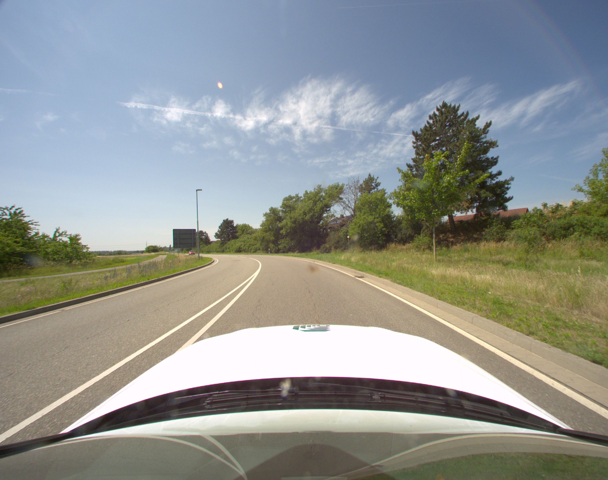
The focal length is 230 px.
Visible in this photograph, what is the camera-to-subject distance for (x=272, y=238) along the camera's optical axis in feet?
149

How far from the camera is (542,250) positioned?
12722 mm

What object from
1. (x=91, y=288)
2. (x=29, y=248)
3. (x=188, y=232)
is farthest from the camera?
(x=188, y=232)

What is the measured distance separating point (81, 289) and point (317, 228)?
3285 centimetres

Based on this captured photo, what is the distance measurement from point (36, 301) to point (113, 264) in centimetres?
2688

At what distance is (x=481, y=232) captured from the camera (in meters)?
19.5

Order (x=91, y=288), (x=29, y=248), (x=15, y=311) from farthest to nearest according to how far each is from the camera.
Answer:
(x=29, y=248) > (x=91, y=288) > (x=15, y=311)

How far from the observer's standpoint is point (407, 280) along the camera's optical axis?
7.37m

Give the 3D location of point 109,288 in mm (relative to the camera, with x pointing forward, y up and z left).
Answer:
(8967, -1939, 7823)

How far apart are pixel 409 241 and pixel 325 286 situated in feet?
63.4

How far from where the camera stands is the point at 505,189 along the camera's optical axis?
17633 millimetres

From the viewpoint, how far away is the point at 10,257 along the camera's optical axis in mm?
21266

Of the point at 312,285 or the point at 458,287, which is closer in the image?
the point at 458,287

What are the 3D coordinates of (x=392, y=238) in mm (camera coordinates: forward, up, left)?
(25151, -12, -9322)

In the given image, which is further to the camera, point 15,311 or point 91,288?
point 91,288

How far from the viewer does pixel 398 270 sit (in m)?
11.0

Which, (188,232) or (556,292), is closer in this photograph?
(556,292)

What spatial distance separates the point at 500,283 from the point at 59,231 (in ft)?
135

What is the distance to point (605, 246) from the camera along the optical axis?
34.9ft

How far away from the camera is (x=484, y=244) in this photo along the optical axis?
1505 cm

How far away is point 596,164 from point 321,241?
91.0ft

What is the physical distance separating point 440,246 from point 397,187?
23.7 ft

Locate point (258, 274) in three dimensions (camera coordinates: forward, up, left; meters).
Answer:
(11.21, -1.76, 2.44)
